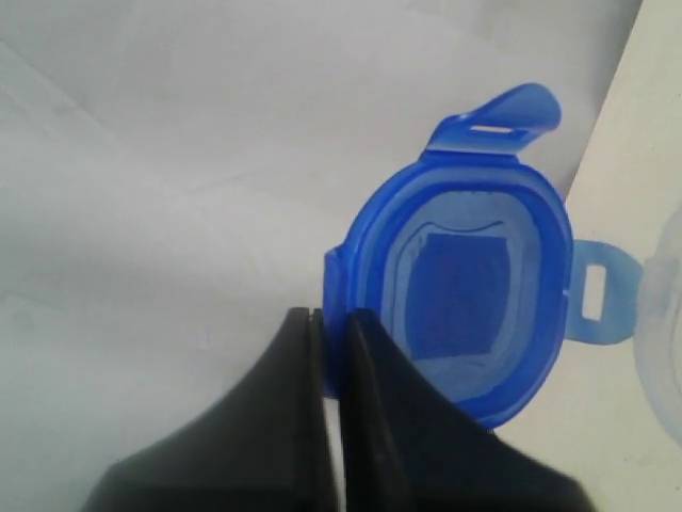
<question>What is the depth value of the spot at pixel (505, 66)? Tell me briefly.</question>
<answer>Close to 42.9 centimeters.</answer>
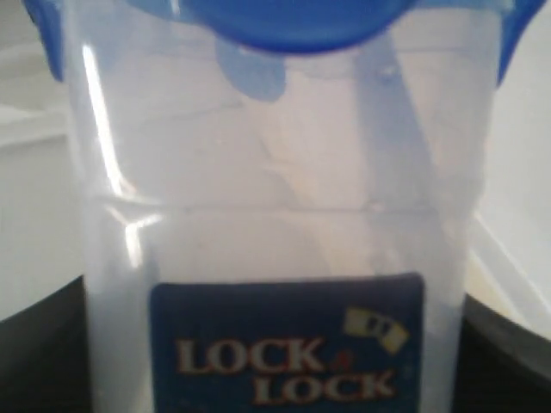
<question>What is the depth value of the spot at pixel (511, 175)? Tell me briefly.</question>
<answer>Close to 21.2 centimeters.</answer>
